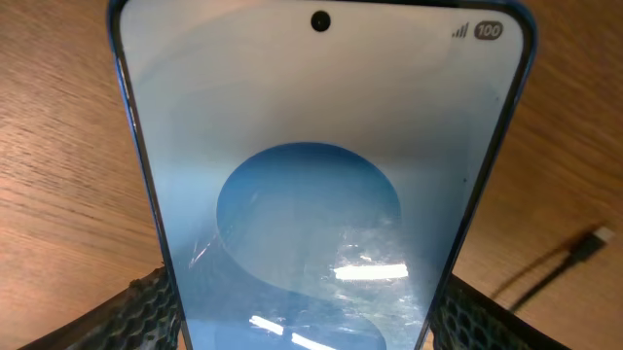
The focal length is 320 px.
<question>To point the jaws dead-on at the phone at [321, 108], how much should they move horizontally and vertically in the gripper frame, in centimetres?</question>
<answer>0.3 right, 5.7 up</answer>
